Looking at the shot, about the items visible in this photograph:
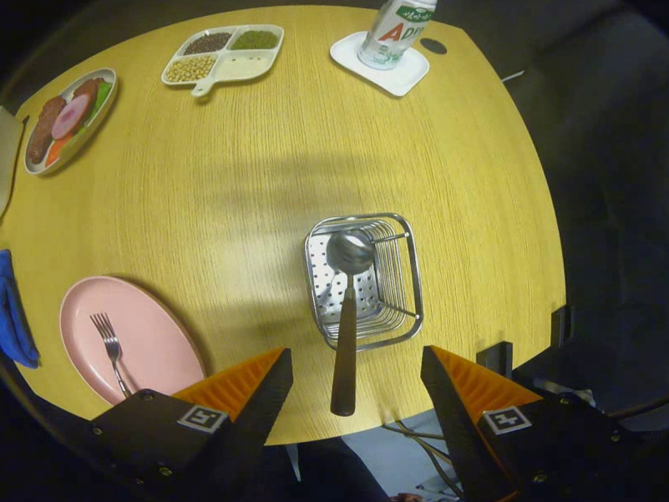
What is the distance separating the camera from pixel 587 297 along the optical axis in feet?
1.69

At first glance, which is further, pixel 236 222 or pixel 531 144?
pixel 531 144

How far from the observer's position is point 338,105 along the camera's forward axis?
0.31 metres

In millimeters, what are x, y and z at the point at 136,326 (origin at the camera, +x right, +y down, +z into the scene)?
(-217, 92, 229)

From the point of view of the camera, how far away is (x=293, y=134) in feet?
0.96

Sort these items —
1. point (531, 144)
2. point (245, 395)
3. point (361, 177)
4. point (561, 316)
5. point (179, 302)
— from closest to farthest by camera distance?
1. point (245, 395)
2. point (179, 302)
3. point (361, 177)
4. point (561, 316)
5. point (531, 144)

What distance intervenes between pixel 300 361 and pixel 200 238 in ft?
0.59

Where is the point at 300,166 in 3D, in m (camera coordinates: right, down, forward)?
(-0.040, -0.107, 0.291)

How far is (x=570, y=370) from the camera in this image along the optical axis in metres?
0.63

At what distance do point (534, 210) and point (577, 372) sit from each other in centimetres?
83.5

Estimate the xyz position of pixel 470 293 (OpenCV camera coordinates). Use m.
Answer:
(0.176, 0.065, 0.321)

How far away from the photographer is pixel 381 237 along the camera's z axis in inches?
9.98

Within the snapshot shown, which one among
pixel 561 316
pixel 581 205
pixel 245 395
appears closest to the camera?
pixel 245 395

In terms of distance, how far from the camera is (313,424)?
0.875ft

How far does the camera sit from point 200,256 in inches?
10.32

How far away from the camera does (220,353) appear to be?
0.841ft

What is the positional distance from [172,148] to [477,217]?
1.320 ft

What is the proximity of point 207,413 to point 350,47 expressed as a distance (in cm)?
49.4

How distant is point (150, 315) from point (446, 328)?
34.2 centimetres

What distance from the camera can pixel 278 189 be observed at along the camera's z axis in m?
0.28

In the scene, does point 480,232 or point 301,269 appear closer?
point 301,269

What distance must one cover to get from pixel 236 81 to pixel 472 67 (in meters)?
0.45

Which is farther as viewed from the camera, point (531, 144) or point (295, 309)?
point (531, 144)
